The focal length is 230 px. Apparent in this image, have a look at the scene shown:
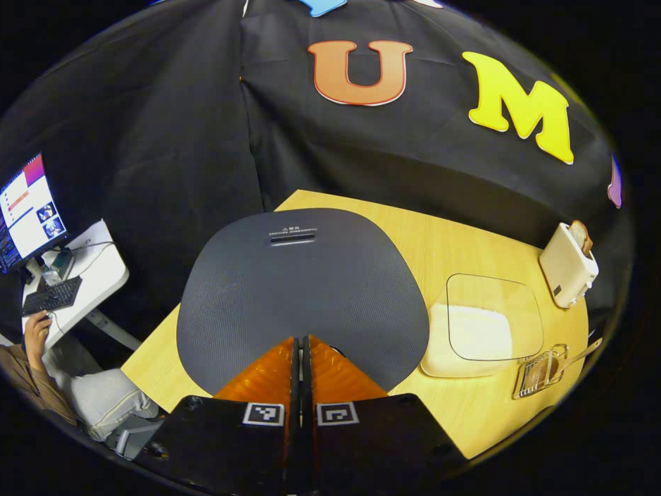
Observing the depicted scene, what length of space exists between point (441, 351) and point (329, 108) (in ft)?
2.195

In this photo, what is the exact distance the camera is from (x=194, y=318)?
0.473 ft

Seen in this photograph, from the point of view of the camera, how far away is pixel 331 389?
0.081 m

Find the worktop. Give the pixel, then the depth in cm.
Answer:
[476, 234], 55.2 cm

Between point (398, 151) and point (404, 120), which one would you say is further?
point (398, 151)

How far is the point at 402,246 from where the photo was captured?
505mm

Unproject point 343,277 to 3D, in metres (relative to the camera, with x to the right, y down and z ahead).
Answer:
(0.012, 0.029, 0.188)

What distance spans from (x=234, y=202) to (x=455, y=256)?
2.496 ft

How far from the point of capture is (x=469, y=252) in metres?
0.485

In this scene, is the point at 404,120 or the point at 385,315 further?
the point at 404,120

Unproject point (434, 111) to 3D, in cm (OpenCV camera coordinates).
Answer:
(26.9, -37.6, 41.4)

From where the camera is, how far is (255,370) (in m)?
0.093

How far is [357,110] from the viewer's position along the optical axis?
49.5cm

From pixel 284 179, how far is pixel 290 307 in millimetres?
677

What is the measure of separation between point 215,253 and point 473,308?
0.391 meters

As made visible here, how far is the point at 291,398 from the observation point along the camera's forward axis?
72 mm

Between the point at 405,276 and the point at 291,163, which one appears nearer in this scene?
the point at 405,276

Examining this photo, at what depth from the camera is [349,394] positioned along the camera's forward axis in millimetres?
76
